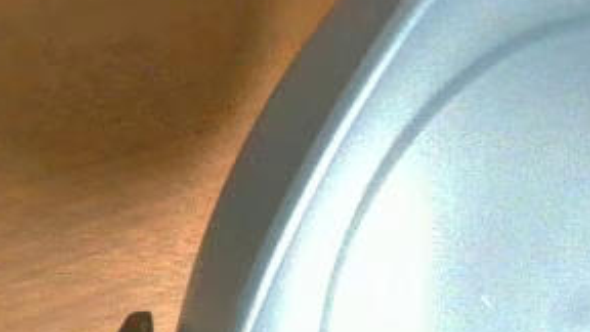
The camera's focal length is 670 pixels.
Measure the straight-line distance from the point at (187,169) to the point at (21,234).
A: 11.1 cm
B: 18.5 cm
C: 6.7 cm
C: 6.7 cm
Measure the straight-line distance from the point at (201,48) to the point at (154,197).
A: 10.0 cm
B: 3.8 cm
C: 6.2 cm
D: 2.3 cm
C: 6.2 cm
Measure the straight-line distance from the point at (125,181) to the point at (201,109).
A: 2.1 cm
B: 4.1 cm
B: 4.1 cm
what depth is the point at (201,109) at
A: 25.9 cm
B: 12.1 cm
A: 25.9 cm
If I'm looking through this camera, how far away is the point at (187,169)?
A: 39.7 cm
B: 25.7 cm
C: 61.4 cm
B: 25.7 cm
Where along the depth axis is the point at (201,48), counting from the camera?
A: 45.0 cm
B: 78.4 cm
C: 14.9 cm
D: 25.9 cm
D: 25.9 cm
